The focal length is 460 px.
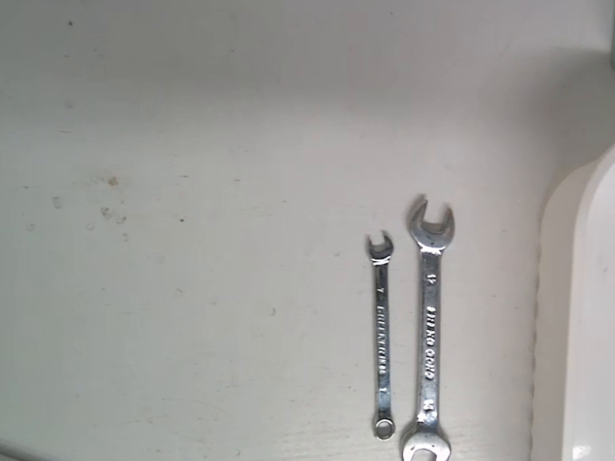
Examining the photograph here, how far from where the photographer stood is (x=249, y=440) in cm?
26.3

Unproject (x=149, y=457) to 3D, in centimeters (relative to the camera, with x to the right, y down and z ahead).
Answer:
(-8.2, 11.6, 26.7)

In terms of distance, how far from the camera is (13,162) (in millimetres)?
270

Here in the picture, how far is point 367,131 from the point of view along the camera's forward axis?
25.6 cm

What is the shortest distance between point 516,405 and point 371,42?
213 millimetres

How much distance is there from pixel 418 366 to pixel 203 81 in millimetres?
182

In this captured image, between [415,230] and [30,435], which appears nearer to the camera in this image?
[415,230]

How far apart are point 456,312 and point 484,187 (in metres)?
0.07

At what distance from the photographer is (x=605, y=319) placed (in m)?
0.24

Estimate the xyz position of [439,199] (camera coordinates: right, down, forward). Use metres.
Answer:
(0.075, -0.017, 0.253)

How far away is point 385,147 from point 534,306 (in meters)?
0.12

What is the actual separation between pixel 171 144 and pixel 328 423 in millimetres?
162

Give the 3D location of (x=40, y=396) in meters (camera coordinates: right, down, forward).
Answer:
(-0.131, 0.082, 0.270)

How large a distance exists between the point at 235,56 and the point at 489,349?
0.669 ft

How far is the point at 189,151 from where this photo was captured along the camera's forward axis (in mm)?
264

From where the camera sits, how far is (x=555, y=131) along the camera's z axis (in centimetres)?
24.7

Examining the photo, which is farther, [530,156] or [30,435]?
[30,435]

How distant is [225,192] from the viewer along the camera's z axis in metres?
0.26

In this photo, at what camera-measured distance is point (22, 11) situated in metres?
0.27

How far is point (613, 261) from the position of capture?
24.3 centimetres
